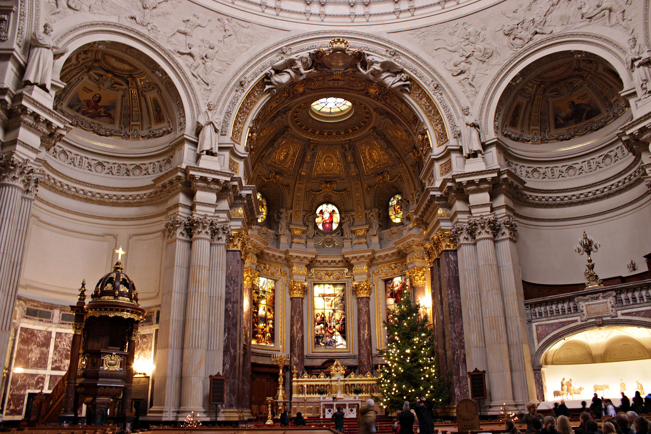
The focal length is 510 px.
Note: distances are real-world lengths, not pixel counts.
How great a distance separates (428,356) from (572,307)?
5.52 metres

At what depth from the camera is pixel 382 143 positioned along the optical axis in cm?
2842

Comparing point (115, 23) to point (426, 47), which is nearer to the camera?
point (115, 23)

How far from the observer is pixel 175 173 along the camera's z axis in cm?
1898

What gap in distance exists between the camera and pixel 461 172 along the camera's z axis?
19688 mm

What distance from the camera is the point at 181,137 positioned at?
19.6 m

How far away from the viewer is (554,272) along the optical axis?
67.3 ft

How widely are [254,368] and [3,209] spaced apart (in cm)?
1436

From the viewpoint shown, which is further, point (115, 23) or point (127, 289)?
point (115, 23)

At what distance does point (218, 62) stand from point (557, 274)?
16.6 meters

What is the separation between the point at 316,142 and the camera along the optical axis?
95.6 feet

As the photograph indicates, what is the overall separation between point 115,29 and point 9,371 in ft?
41.2

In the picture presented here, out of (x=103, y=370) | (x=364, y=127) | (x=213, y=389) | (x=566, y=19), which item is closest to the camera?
(x=103, y=370)

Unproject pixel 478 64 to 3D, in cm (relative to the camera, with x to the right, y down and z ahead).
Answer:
(666, -660, 2195)

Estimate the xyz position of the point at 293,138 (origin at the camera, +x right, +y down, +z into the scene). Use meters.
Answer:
(-1.80, -4.45, 28.52)

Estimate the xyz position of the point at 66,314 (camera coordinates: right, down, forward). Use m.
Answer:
(-9.32, 3.50, 18.19)

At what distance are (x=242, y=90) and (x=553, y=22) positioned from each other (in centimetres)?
1314

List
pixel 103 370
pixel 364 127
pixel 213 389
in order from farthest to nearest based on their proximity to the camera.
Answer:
pixel 364 127 → pixel 213 389 → pixel 103 370

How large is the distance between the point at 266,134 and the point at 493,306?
14537mm

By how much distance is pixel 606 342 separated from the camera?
59.6 feet

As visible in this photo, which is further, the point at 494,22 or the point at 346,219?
the point at 346,219

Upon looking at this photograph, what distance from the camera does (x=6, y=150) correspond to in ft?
47.2

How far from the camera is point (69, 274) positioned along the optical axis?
61.4 feet
